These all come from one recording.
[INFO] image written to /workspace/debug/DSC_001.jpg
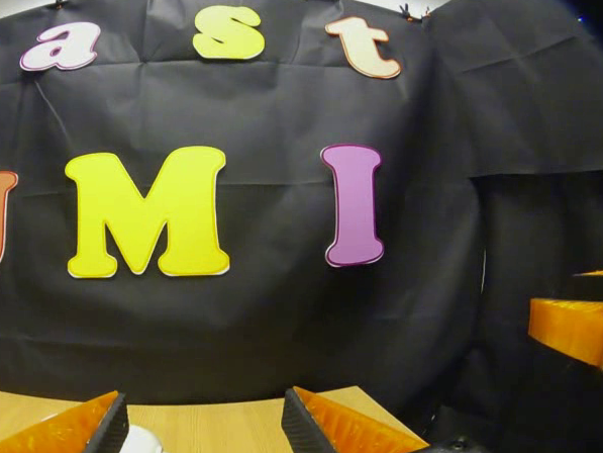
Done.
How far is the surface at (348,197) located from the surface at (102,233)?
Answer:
About 51.9 cm.
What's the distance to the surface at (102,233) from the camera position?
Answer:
About 53.0 cm.
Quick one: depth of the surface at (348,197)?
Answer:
About 70.1 cm.
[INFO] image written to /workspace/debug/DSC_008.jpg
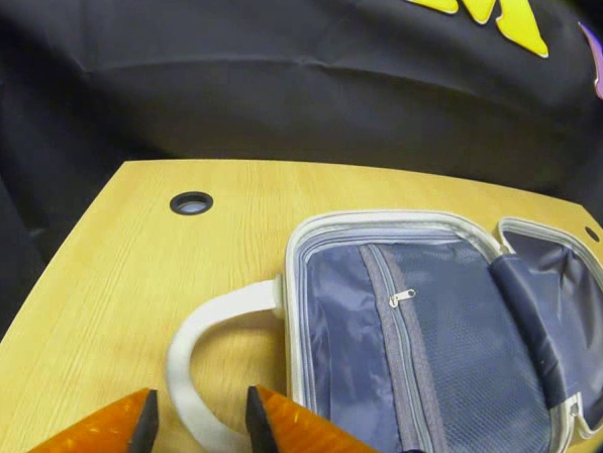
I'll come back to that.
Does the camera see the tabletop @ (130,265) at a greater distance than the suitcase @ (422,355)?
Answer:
Yes.
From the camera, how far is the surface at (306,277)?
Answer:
About 22.0 cm.
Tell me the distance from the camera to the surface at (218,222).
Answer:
About 33.0 cm.
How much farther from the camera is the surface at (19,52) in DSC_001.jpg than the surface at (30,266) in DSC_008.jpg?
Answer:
7.1 cm.
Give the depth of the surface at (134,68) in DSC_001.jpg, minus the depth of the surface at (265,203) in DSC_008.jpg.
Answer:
21.2 cm.
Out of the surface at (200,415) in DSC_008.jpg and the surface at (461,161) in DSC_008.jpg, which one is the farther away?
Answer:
The surface at (461,161) in DSC_008.jpg.
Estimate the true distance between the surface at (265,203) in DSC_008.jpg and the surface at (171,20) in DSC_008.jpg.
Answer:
About 30.2 cm.
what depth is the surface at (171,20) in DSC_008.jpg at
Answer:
About 31.0 cm.
